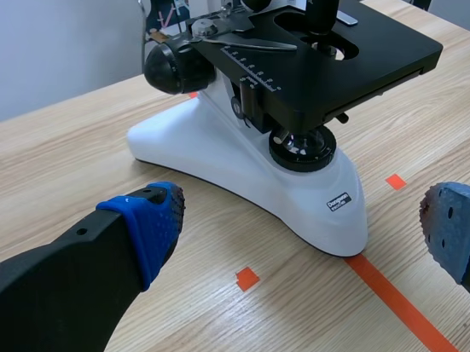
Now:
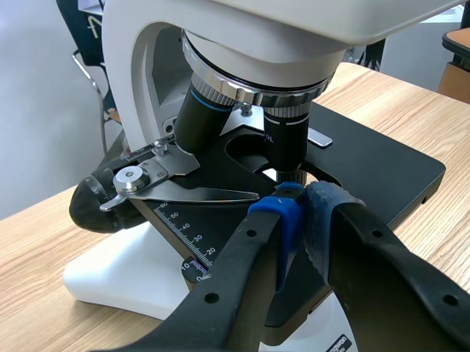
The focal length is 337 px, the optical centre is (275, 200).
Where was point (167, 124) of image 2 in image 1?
[228, 1]
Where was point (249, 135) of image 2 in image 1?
[293, 13]
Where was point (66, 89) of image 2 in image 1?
[111, 5]
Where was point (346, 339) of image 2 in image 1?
[347, 196]
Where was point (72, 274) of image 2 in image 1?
[134, 134]
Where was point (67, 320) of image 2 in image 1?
[127, 173]
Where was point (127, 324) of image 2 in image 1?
[174, 181]
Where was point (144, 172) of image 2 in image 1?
[214, 24]
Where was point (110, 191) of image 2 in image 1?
[177, 55]
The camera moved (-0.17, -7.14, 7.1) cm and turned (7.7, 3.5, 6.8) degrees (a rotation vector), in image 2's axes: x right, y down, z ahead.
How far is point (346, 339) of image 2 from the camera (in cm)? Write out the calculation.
In image 1: (347, 196)
Lens distortion: small
Without the rotation = (347, 196) rotated by (-7.7, -3.5, -6.8) degrees = (328, 234)
Disparity in y = 234 - 339 = -105 px
Pixels from centre = 234 - 200 = 34 px
Depth = (focal length × move down - pixels from centre × move ahead) / disparity = (337 × (-7.14) - 34 × 7.1) / (-105) = (-2406.18 - 241.4) / (-105) = -2647.58 / (-105) = 25.2 cm
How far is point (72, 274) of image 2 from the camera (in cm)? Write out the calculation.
In image 1: (134, 134)
Lens distortion: small
Without the rotation = (134, 134) rotated by (-7.7, -3.5, -6.8) degrees = (107, 197)
Disparity in y = 197 - 274 = -77 px
Pixels from centre = 197 - 200 = -3 px
Depth = (focal length × move down - pixels from centre × move ahead) / disparity = (337 × (-7.14) - (-3) × 7.1) / (-77) = (-2406.18 - (-21.3)) / (-77) = -2384.88 / (-77) = 31.0 cm
